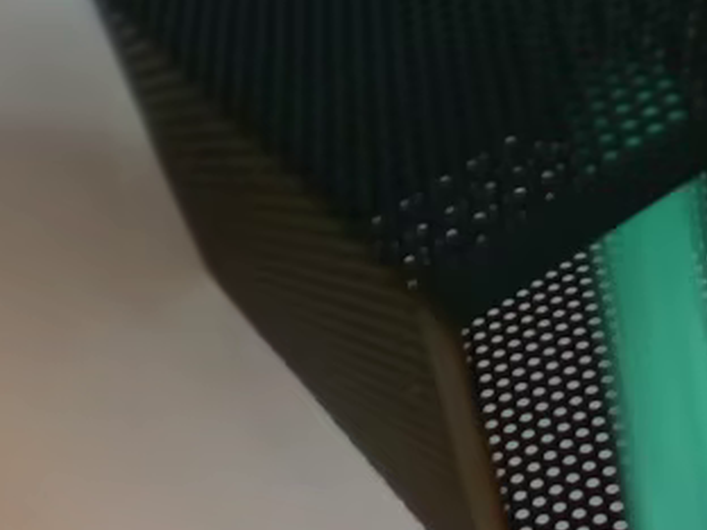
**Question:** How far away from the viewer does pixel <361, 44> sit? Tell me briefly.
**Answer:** Roughly 0.185 m.

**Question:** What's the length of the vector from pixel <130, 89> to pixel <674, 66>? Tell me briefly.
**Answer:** It comes to 0.103 m.

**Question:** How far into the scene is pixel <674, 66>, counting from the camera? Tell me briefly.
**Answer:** 0.164 m or so.

